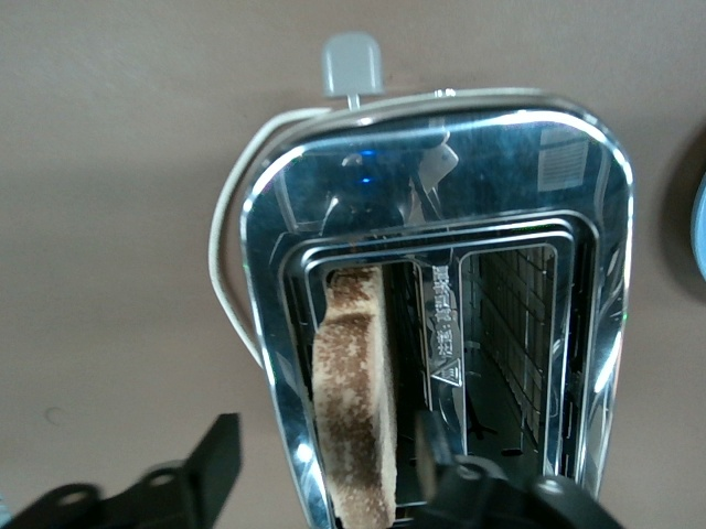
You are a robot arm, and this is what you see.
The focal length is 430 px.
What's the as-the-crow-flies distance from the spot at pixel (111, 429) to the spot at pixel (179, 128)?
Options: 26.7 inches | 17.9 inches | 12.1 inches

12.1 inches

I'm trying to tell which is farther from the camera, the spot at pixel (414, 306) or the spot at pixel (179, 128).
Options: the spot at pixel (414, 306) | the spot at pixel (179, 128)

the spot at pixel (179, 128)

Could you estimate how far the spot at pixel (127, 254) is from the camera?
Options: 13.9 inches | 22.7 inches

13.9 inches

